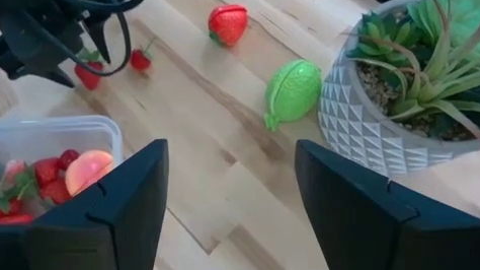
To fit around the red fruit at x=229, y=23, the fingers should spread 1.9 in.
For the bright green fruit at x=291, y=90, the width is 2.1 in.
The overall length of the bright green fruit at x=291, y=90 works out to 3.2 in.
